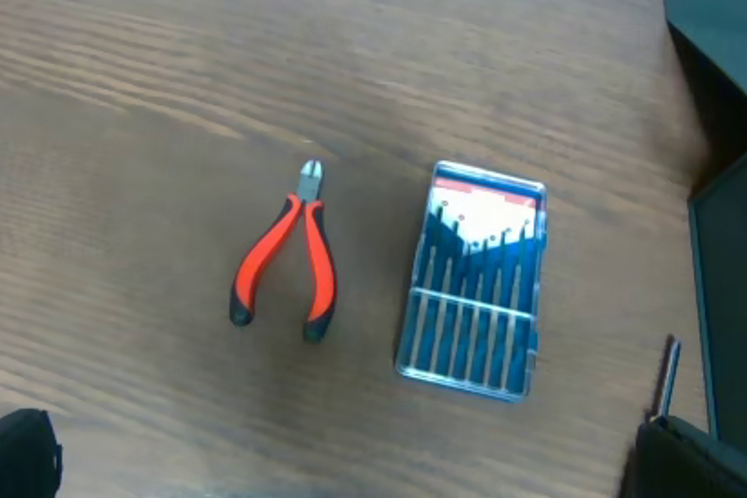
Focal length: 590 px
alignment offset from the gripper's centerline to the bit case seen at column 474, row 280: right: 7.1 centimeters, then down: 9.7 centimeters
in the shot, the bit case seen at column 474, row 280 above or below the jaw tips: above
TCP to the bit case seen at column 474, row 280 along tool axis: 21.8 centimeters
